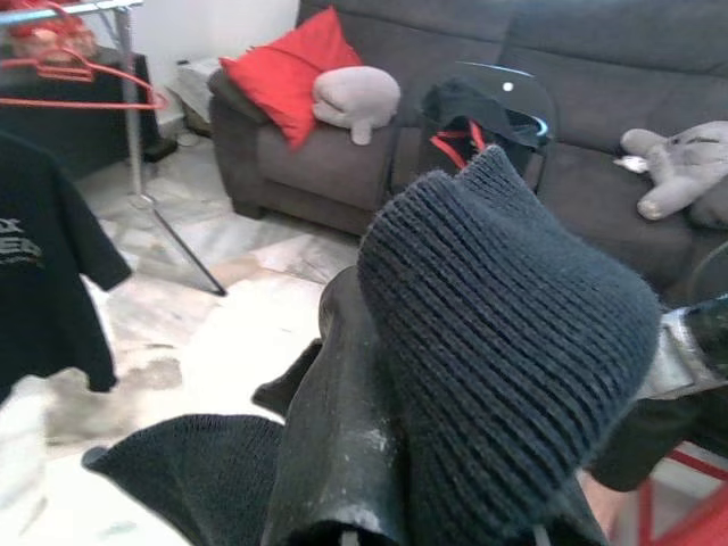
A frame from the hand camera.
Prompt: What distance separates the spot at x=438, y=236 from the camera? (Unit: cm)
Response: 6 centimetres

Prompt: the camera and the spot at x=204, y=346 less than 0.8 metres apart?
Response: no

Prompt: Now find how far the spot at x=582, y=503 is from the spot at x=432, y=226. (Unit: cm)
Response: 5 centimetres

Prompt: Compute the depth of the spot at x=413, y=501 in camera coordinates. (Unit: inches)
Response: 3 inches

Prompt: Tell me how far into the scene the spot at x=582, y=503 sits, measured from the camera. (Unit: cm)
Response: 7 centimetres

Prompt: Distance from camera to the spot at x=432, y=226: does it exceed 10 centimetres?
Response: no

